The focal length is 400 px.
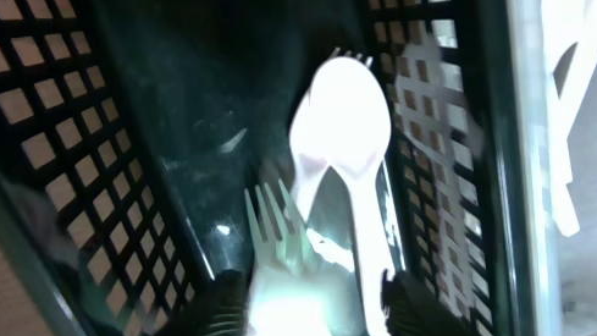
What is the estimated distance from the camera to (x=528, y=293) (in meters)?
0.12

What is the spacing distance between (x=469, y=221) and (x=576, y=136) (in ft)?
0.37

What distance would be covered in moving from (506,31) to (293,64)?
0.09 m

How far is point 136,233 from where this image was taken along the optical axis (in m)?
0.14

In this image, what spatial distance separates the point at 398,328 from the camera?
0.08m

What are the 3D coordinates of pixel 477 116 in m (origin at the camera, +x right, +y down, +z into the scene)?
(0.049, -0.014, 0.107)

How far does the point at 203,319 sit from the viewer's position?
71mm

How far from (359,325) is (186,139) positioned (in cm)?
13.5

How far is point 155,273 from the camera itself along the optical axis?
150mm

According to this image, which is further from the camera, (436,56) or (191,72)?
(191,72)

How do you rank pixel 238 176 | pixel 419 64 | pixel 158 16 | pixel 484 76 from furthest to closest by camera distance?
pixel 238 176
pixel 158 16
pixel 419 64
pixel 484 76

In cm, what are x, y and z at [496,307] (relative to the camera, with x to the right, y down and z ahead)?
(6.7, 4.7, 13.3)

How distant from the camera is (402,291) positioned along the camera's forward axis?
8.0 centimetres

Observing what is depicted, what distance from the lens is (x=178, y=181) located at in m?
0.18

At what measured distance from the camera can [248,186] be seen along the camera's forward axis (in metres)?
0.18

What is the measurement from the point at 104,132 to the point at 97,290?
5.3 cm

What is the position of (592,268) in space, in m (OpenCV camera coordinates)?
(0.175, 0.059, 0.230)

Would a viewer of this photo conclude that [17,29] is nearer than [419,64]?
Yes

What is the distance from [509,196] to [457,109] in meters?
0.03

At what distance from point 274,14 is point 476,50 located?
0.09 m

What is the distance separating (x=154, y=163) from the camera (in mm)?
173

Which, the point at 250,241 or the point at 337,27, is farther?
the point at 250,241

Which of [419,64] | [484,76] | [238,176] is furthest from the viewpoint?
[238,176]
